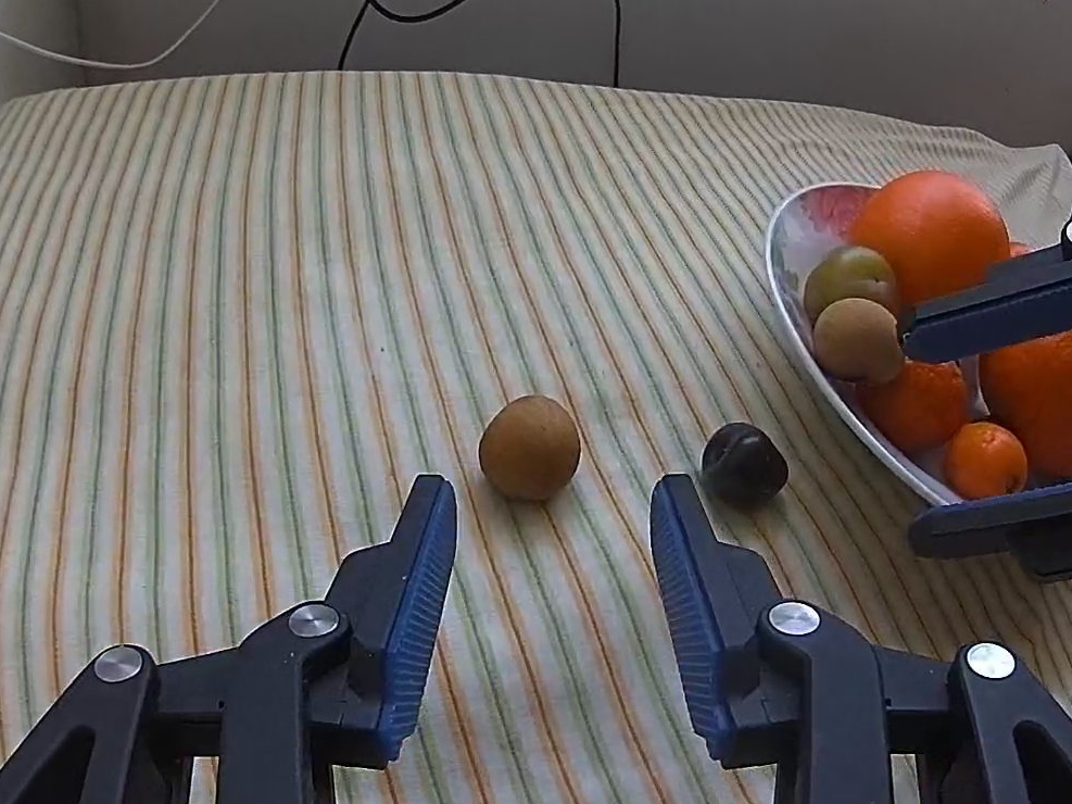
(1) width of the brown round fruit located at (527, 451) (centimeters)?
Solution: 2.7cm
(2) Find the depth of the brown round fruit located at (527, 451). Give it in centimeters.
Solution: 16.2cm
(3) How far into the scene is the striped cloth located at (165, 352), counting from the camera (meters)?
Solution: 0.175m
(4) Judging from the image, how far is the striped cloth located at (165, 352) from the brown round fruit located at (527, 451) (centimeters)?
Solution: 11.2cm
